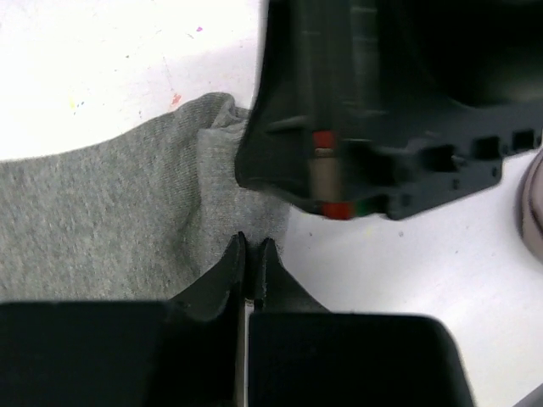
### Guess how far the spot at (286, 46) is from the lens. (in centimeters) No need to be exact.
10 cm.

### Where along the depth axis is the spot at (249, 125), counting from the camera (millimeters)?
134 mm.

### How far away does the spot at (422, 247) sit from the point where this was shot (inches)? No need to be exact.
8 in.

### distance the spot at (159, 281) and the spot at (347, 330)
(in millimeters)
135 mm.

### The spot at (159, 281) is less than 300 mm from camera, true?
Yes.

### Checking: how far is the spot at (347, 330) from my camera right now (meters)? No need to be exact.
0.03 m.

